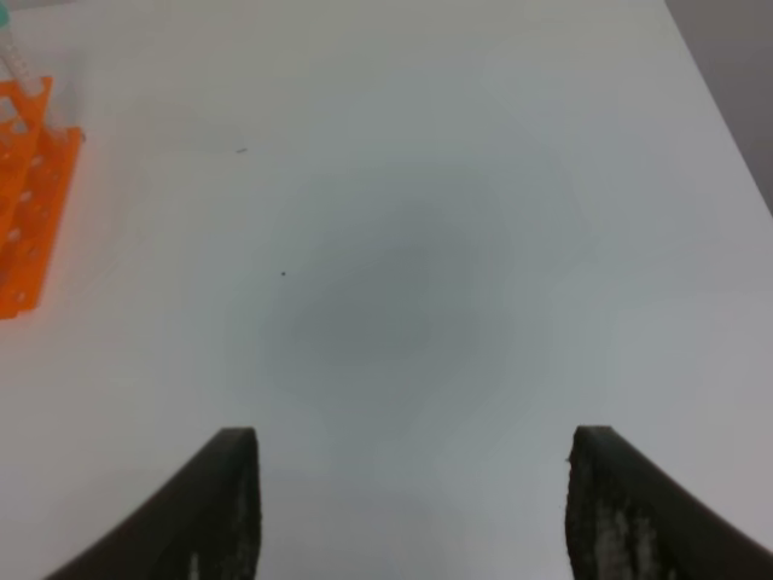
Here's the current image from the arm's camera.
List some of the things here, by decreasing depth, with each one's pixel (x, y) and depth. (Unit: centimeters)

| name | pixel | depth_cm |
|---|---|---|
| orange plastic rack | [36, 167] | 51.3 |
| clear plastic tube | [18, 68] | 49.7 |

